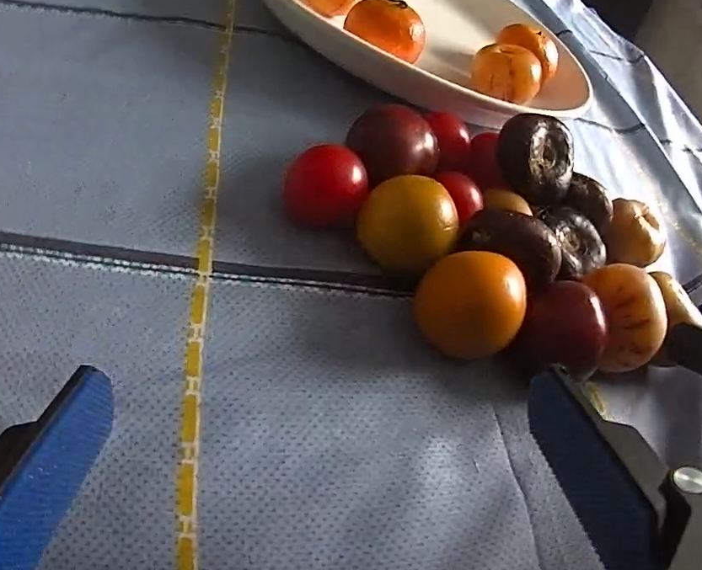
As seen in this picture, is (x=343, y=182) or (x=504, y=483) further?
(x=343, y=182)

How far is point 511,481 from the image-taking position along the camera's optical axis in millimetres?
157

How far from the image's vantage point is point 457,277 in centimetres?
16.8

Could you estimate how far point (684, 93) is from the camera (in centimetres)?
135.7

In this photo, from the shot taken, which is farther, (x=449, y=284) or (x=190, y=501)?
(x=449, y=284)

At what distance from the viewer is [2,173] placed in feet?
0.513

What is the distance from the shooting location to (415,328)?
184mm

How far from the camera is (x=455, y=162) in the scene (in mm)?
225

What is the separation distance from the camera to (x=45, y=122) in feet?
0.582

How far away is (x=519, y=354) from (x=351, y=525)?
8.8 cm

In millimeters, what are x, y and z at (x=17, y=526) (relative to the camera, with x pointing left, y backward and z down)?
(52, -64, 40)

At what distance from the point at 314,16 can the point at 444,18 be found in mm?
194

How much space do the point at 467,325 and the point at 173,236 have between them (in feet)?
0.339

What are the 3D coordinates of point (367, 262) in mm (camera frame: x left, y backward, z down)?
(-6, -196, -9)

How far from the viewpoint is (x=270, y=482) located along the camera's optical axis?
0.439 feet

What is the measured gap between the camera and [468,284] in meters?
0.166

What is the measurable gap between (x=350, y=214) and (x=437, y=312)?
50 millimetres

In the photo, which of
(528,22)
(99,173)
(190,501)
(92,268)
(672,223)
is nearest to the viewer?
(190,501)

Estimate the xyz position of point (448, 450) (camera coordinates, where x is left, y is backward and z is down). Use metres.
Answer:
(-0.031, -0.159, 0.053)

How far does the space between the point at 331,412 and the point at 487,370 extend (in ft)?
0.211

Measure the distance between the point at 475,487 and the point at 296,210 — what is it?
0.378ft

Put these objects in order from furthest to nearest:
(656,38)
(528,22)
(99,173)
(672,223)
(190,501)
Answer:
(656,38)
(528,22)
(672,223)
(99,173)
(190,501)

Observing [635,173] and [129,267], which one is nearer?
[129,267]
